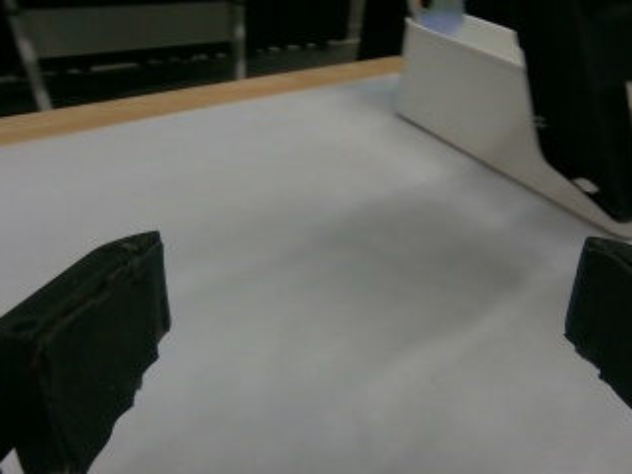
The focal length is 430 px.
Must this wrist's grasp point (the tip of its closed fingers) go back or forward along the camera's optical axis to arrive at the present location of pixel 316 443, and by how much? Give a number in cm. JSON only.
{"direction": "forward", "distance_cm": 7.8}

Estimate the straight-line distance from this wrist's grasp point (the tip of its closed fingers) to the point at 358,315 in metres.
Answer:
0.142

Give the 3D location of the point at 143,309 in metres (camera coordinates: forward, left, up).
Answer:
(0.083, 0.033, -0.014)

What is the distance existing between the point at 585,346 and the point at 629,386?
1.1 cm

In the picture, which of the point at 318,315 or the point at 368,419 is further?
the point at 318,315

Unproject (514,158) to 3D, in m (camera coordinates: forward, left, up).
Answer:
(0.371, -0.175, 0.069)

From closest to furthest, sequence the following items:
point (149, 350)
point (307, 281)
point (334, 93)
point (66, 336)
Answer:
1. point (66, 336)
2. point (149, 350)
3. point (307, 281)
4. point (334, 93)

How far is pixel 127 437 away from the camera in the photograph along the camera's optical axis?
0.187 m

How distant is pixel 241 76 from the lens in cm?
185.0

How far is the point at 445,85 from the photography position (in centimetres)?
39.8

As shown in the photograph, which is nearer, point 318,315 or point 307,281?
point 318,315

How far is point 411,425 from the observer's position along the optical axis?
0.660 ft

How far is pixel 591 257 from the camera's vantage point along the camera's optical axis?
84mm

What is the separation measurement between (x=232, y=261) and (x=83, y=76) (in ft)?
6.786

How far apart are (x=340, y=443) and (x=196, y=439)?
0.064 m

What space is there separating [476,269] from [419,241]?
0.043 m

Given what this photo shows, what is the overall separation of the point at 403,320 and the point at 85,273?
0.664 feet

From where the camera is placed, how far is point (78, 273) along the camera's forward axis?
7.4cm

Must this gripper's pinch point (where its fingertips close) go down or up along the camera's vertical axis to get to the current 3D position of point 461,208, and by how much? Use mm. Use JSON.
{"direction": "up", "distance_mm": 31}

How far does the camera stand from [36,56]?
1.430 metres

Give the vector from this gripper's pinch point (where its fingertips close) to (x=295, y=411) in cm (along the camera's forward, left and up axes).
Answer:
(8.9, 2.3, -7.5)

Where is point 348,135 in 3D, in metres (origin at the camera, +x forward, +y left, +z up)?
(0.422, -0.032, 0.100)

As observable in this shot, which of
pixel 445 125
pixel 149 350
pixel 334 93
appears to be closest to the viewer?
pixel 149 350

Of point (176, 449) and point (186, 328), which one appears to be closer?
point (176, 449)

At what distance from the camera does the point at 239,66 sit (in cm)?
181.2

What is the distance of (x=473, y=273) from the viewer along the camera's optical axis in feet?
0.938

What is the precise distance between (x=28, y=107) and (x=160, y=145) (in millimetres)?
1657
